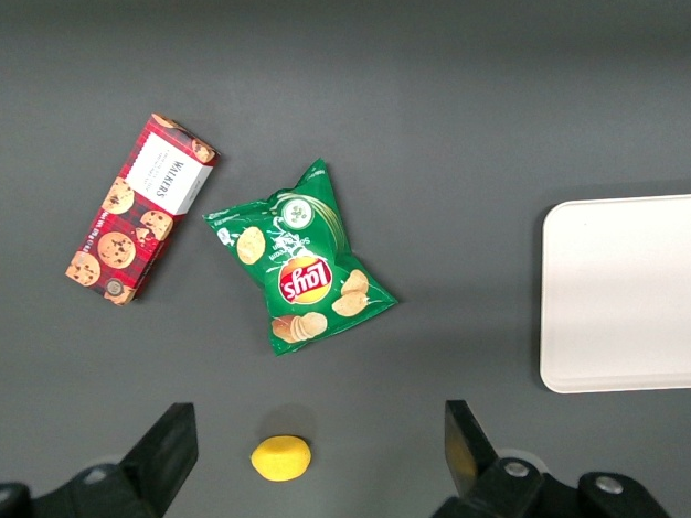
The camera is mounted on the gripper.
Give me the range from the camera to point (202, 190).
about 53.7cm
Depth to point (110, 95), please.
about 51.8cm
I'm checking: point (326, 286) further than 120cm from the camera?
nope
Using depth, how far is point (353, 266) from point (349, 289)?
about 2.9cm
